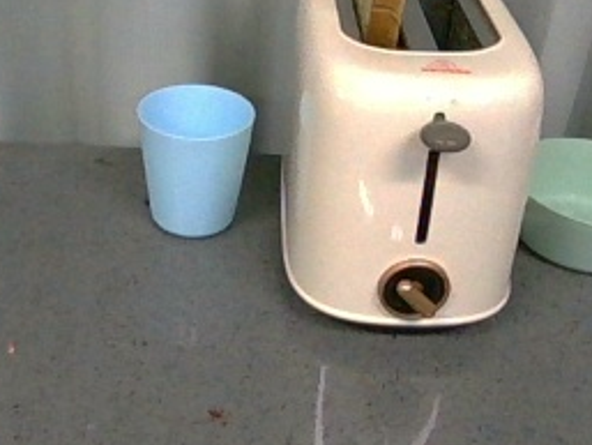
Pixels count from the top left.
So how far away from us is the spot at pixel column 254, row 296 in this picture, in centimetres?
Around 57.9 centimetres
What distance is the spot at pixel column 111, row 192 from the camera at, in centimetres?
Around 67.2 centimetres
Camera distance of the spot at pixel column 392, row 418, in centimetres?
Around 49.9 centimetres
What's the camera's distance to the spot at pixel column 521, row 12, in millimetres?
Around 691 millimetres
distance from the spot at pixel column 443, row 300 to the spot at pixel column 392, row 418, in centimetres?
Around 7.2 centimetres
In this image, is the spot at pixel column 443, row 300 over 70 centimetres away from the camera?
No
